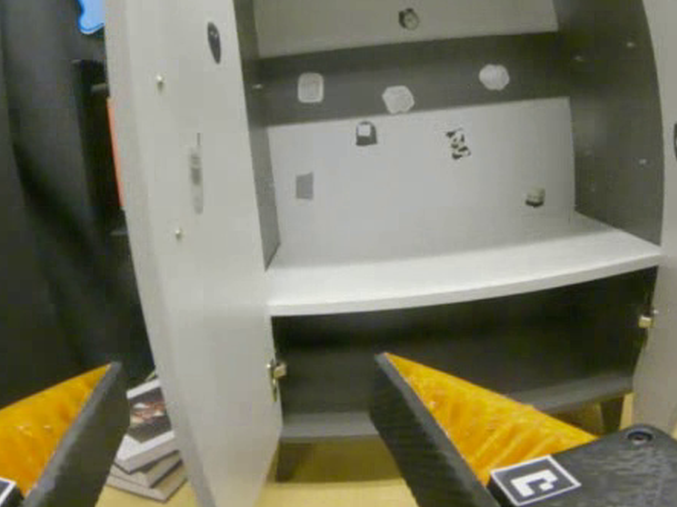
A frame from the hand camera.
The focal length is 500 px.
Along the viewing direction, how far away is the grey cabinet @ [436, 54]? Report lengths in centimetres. 67.2 centimetres
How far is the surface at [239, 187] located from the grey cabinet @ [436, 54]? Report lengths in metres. 0.452 metres
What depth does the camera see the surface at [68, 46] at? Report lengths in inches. 32.3 inches
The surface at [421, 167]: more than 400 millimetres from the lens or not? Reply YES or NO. YES
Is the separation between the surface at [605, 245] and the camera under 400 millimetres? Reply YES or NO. NO
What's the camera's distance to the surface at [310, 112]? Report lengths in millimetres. 697 millimetres
